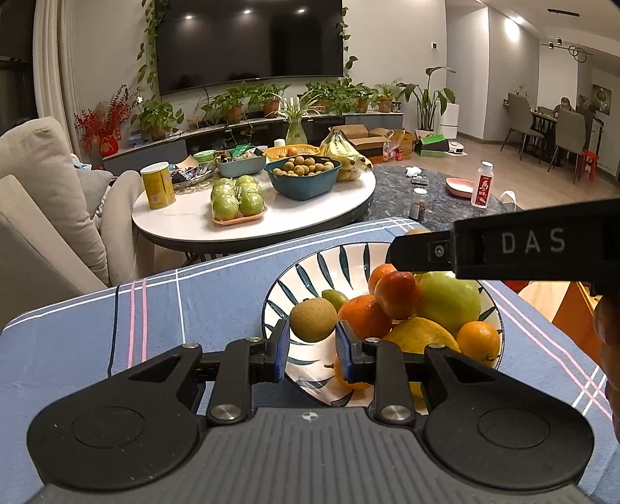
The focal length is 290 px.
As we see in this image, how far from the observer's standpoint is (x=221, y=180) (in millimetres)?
696

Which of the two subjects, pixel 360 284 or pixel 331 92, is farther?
pixel 331 92

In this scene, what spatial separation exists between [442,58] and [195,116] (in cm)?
291.3

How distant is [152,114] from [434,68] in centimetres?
261.3

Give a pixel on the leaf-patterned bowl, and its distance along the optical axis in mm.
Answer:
[310,268], 257 mm

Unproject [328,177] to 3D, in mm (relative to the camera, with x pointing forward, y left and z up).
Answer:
(712, -45, 206)

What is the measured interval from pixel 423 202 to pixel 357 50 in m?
2.366

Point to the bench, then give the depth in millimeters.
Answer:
[174, 310], 251 millimeters

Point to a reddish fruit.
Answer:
(397,295)

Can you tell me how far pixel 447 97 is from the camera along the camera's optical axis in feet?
8.927

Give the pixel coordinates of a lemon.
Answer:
(421,335)

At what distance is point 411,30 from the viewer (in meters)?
2.304

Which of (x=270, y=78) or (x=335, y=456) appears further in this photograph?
(x=270, y=78)

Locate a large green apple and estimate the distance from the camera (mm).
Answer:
(450, 302), 178 mm

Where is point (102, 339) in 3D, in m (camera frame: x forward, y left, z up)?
(0.215, 0.196, -0.075)

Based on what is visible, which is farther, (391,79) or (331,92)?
(391,79)

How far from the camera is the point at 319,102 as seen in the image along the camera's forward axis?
233.5 centimetres

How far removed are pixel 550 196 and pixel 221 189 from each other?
301.1 centimetres

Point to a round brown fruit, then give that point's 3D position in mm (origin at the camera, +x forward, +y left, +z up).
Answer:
(313, 320), at (145, -2, -31)

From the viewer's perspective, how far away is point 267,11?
1.748m

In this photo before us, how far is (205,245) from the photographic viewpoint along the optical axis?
1.936ft

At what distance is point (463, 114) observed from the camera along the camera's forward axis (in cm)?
348.5

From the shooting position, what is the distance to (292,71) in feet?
7.014
